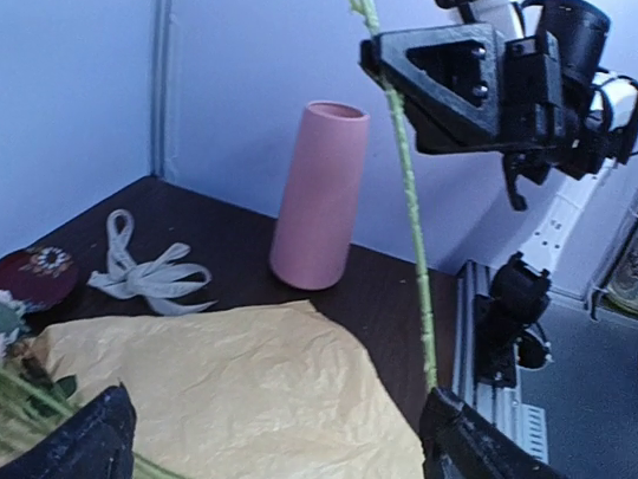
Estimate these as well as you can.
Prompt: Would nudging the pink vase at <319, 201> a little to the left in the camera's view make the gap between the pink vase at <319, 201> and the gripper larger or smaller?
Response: smaller

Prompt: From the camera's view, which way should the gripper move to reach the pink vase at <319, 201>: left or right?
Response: right

